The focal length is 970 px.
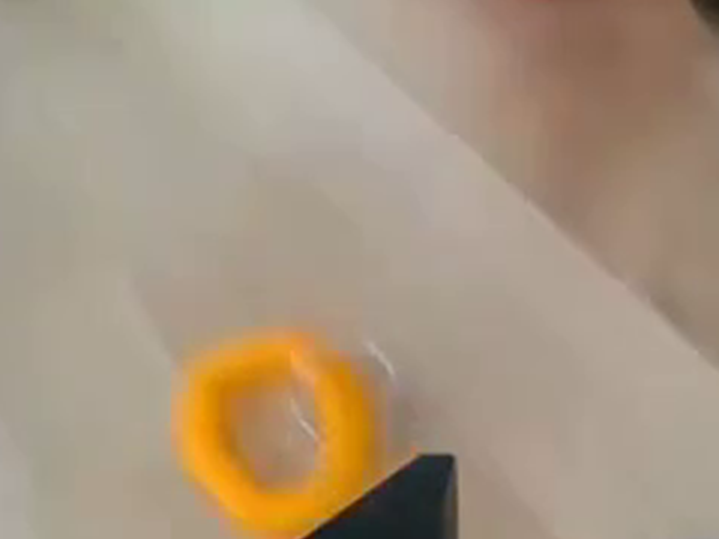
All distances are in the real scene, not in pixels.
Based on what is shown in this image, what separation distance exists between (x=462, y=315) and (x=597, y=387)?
0.04 meters

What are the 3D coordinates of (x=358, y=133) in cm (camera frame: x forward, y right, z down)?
(27.5, 0.1, -3.7)

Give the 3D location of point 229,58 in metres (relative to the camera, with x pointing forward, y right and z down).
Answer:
(0.324, -0.039, -0.066)

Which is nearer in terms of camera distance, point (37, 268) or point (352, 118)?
point (352, 118)

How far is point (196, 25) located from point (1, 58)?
9.3 centimetres

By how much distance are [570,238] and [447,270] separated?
3.1 centimetres

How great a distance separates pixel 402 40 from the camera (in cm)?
28.7

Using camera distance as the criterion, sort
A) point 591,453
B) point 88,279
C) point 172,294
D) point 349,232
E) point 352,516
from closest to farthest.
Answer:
point 352,516 < point 591,453 < point 349,232 < point 172,294 < point 88,279

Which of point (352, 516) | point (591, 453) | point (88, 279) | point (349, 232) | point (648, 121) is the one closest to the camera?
point (352, 516)

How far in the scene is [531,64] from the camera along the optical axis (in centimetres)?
25.5

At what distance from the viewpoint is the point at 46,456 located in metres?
0.26

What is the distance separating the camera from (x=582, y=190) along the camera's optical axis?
0.22m

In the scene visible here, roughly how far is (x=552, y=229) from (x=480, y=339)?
0.03 m

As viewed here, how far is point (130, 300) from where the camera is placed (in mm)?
282

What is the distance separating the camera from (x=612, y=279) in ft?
0.68

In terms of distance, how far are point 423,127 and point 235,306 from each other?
6.8cm

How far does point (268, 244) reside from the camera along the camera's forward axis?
0.27 metres

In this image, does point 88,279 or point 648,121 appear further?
point 88,279

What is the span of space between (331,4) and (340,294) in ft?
0.37

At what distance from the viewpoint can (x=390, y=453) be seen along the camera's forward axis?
0.690ft

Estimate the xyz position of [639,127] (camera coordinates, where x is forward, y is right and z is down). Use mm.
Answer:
(226, 66, -34)

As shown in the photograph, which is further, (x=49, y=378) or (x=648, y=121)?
(x=49, y=378)

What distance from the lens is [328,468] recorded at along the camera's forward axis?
212 mm
